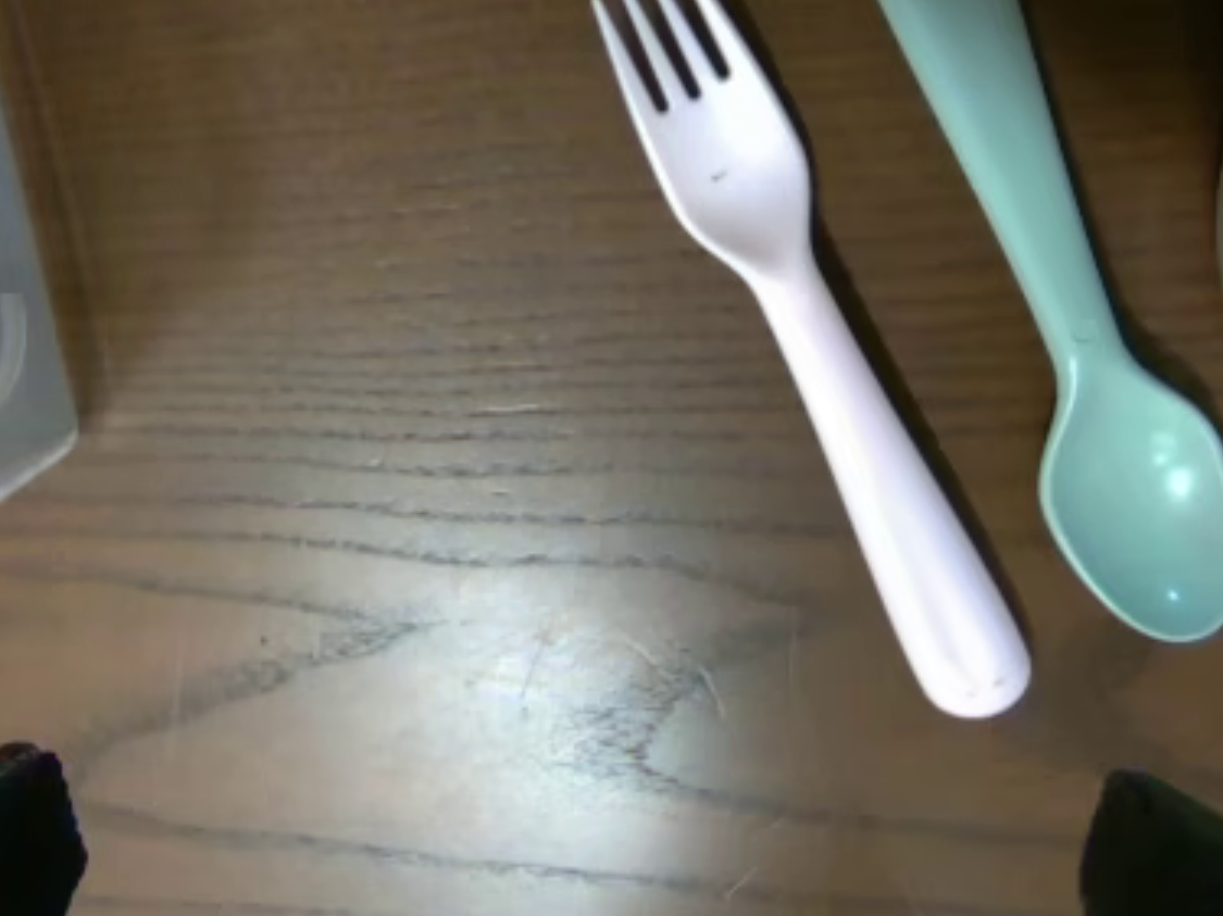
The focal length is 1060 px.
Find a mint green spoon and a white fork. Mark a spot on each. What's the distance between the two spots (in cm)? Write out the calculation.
Mint green spoon: at (1136, 477), depth: about 19.7 cm
White fork: at (715, 135), depth: about 19.0 cm
Gap in the image plane: about 10.1 cm
Depth gap = 19.7 - 19.0 = 0.7 cm
Total distance = sqrt(gap in the image plane^2 + depth gap^2) = sqrt(10.1^2 + 0.7^2) = 10.1 cm
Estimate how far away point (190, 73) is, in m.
0.203
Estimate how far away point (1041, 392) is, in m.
0.202
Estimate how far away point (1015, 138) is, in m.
0.182
